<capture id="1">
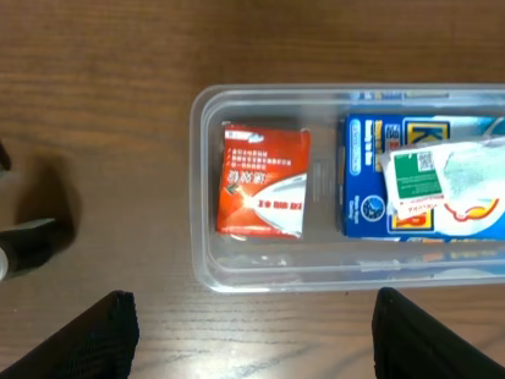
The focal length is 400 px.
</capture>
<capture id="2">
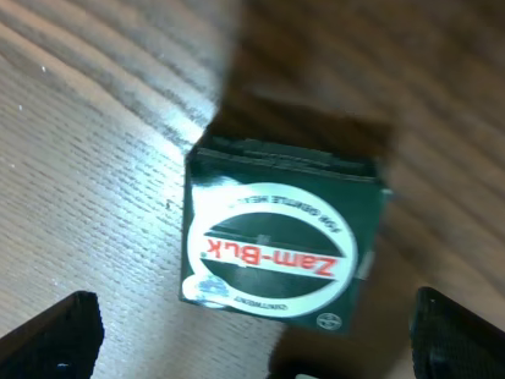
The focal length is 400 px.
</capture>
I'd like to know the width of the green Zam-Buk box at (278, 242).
Maybe 0.061 metres.
